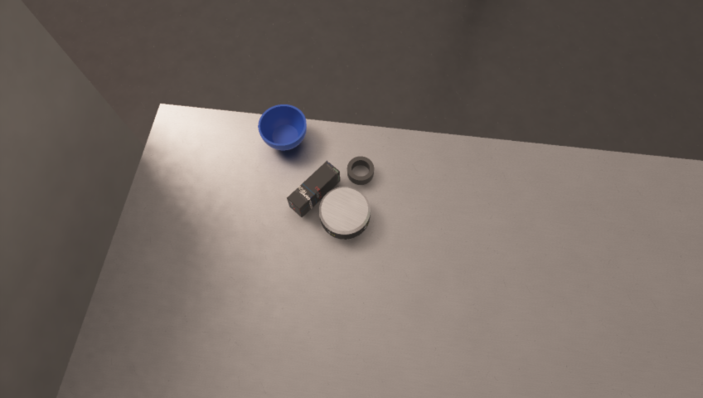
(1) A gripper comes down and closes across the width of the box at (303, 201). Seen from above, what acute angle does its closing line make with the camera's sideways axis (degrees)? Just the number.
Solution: 44
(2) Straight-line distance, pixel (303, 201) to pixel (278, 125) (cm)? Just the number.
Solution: 18.0
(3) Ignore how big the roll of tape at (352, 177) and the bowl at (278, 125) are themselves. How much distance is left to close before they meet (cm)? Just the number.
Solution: 9.2
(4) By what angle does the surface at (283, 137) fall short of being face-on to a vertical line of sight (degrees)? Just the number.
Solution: 0
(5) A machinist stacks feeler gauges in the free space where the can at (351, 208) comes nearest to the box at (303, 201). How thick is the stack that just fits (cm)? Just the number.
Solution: 1.0
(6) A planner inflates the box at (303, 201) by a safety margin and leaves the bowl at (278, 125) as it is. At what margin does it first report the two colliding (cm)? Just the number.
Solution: 6.3
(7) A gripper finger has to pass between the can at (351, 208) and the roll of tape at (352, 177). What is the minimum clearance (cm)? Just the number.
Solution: 2.1
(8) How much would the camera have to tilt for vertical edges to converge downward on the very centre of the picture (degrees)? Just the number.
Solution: 23
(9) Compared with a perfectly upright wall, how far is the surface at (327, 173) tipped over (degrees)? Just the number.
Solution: 89
